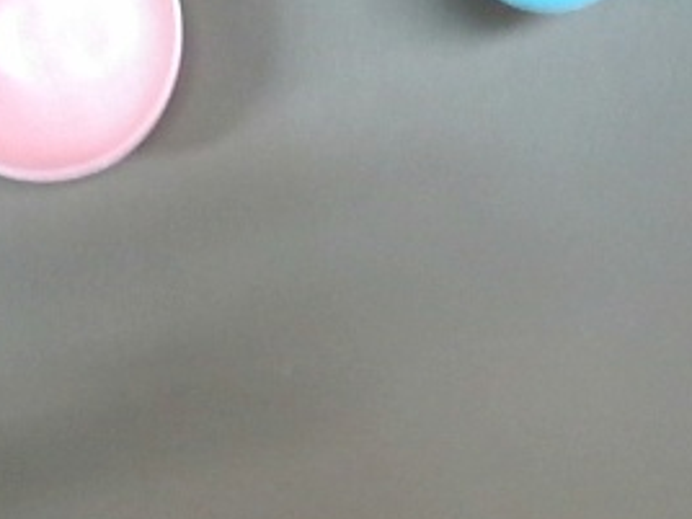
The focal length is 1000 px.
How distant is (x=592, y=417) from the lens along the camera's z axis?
0.518 metres

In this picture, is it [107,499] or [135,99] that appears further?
[107,499]

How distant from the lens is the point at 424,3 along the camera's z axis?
484 millimetres

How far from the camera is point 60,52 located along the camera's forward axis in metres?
0.478

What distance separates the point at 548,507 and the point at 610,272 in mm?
128

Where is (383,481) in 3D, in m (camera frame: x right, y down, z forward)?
(0.019, 0.118, 0.530)

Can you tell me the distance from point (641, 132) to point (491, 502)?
0.662 feet

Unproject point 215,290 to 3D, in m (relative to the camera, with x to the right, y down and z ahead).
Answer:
(-0.068, 0.016, 0.514)

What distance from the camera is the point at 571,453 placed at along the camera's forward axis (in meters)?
0.522

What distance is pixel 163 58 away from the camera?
0.457 metres

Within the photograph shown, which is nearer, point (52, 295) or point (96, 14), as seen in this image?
point (96, 14)

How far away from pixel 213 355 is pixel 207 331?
1.3 cm

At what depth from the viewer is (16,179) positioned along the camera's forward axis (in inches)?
19.94

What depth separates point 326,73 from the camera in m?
0.491

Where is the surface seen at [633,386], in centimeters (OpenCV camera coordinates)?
(14.3, 6.4, 51.4)

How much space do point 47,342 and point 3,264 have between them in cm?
4.7

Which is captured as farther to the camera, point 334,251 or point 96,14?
point 334,251

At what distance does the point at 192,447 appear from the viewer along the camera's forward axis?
1.742 ft

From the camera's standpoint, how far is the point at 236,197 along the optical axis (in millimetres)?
504

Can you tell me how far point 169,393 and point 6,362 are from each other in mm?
91

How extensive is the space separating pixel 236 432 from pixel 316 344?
65 mm
